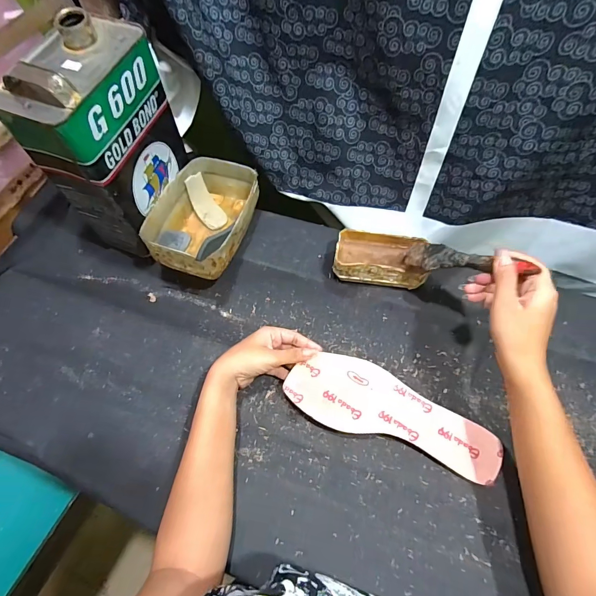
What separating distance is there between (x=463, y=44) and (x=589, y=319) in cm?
37.7

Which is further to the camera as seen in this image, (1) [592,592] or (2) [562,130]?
(2) [562,130]

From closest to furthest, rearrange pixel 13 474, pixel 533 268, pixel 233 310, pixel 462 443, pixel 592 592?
1. pixel 592 592
2. pixel 533 268
3. pixel 462 443
4. pixel 233 310
5. pixel 13 474

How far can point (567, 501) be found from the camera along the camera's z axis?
0.300 metres

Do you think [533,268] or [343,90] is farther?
[343,90]

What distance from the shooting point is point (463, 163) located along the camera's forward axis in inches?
21.56

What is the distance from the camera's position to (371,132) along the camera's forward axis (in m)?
0.581

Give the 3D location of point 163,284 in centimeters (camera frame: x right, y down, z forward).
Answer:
(-22.1, -2.0, 56.4)

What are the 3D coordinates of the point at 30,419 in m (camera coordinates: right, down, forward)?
(-0.340, 0.155, 0.420)

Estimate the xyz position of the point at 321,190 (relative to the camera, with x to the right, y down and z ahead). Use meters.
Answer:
(0.035, -0.183, 0.631)

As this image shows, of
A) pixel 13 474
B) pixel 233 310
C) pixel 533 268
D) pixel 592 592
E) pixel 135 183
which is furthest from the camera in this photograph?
pixel 13 474

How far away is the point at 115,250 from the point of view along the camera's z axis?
58.7 cm

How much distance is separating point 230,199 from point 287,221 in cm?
10.4

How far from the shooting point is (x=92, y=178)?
15.92 inches

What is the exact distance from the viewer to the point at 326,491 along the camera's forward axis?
0.386 m

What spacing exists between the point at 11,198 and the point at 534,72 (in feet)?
2.574

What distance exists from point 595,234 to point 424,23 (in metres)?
0.457

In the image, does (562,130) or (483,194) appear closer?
(562,130)

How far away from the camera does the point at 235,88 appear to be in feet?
1.818

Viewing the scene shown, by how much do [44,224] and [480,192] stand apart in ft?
2.256

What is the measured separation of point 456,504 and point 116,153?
54.6 cm

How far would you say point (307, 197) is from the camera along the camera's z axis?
2.152 ft

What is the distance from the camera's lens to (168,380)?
1.461ft
